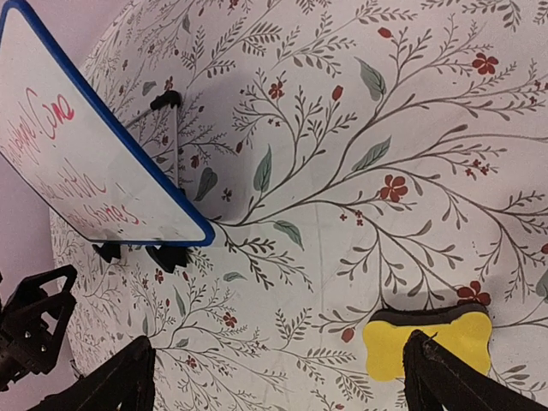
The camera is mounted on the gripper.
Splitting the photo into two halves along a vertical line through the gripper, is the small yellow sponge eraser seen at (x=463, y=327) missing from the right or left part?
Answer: Left
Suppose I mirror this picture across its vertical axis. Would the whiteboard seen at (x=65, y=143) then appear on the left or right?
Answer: Right
